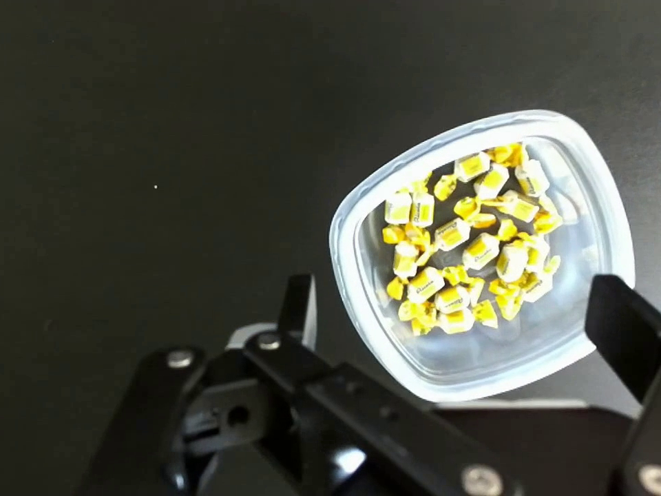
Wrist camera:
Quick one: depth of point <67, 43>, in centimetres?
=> approximately 32.8 centimetres
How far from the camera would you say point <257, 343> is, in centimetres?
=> approximately 11.6 centimetres
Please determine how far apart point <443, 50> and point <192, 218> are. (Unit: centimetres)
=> approximately 20.2 centimetres
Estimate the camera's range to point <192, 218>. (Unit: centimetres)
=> approximately 35.7 centimetres
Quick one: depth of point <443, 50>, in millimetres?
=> approximately 321 millimetres
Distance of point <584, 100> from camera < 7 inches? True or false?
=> false
